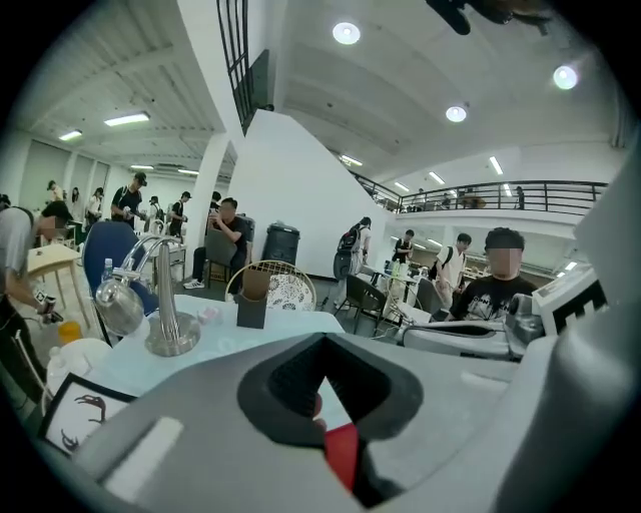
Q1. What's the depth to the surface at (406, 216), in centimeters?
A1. Maybe 458.3 centimeters.

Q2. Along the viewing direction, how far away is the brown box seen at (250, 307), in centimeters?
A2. Around 39.6 centimeters.

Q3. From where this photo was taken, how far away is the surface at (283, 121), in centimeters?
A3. 265.1 centimeters or so.

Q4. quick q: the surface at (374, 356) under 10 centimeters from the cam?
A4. Yep.

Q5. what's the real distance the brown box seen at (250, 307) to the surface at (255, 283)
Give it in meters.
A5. About 0.078 meters.

